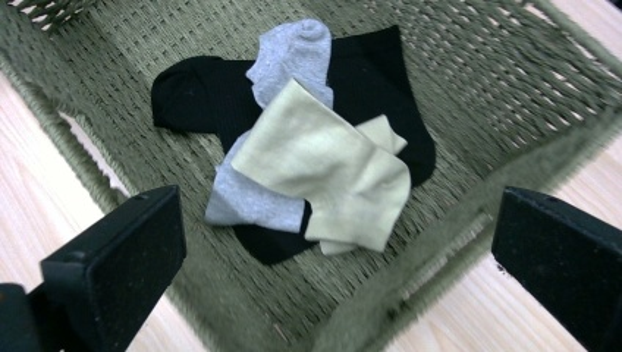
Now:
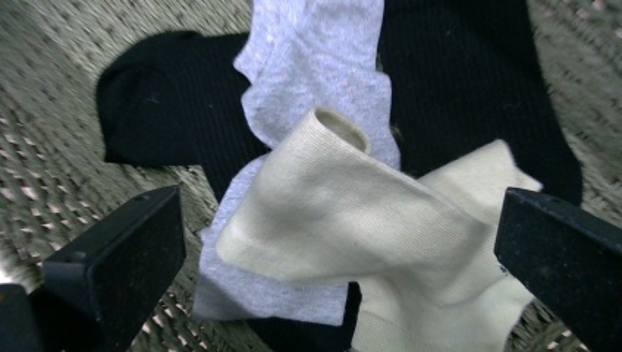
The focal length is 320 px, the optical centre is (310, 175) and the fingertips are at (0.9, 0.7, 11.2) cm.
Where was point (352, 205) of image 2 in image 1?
[308, 130]
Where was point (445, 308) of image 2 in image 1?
[355, 196]
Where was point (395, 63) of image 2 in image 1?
[335, 83]
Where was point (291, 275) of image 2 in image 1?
[272, 179]
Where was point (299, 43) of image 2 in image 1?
[284, 65]
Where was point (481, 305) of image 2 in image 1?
[377, 202]
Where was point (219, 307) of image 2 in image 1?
[222, 213]
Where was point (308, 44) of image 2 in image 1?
[289, 67]
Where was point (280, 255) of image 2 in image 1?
[268, 164]
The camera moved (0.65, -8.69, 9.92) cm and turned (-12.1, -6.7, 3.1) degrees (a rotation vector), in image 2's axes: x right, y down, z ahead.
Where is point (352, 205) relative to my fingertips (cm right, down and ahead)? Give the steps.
In image 1: (308, 130)
Lens distortion: small
With the camera's turn undone = (308, 130) rotated by (12.1, 6.7, -3.1) degrees = (342, 56)
Shift in y = 56 - 205 = -149 px
Pixels from centre = 56 - 175 = -119 px
Depth = (focal length * move down - pixels from centre * move ahead) / shift = (320 * (-8.69) - (-119) * 9.92) / (-149) = (-2780.8 - (-1180.48)) / (-149) = -1600.32 / (-149) = 10.7 cm
Right of the camera = (x - centre x) * depth / focal length = (352 - 310) * 10.7 / 320 = 1.4 cm
Down from the camera = (y - centre y) * depth / focal length = (205 - 175) * 10.7 / 320 = 1.0 cm
From the fingertips = (right, down, depth) - fingertips = (1.4, 1.0, 10.7) - (0.9, 0.7, 11.2) = (0.5, 0.3, -0.5) cm
Between the fingers? yes
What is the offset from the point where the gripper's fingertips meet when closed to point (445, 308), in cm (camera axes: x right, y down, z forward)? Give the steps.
In image 1: (355, 196)
Lens distortion: small
With the camera's turn undone = (355, 196) rotated by (12.1, 6.7, -3.1) degrees = (394, 124)
Shift in y = 124 - 308 = -184 px
Pixels from centre = 124 - 175 = -51 px
Depth = (focal length * move down - pixels from centre * move ahead) / shift = (320 * (-8.69) - (-51) * 9.92) / (-184) = (-2780.8 - (-505.92)) / (-184) = -2274.88 / (-184) = 12.4 cm
Right of the camera = (x - centre x) * depth / focal length = (445 - 310) * 12.4 / 320 = 5.2 cm
Down from the camera = (y - centre y) * depth / focal length = (308 - 175) * 12.4 / 320 = 5.2 cm
From the fingertips = (right, down, depth) - fingertips = (5.2, 5.2, 12.4) - (0.9, 0.7, 11.2) = (4.3, 4.5, 1.2) cm
Between the fingers? no
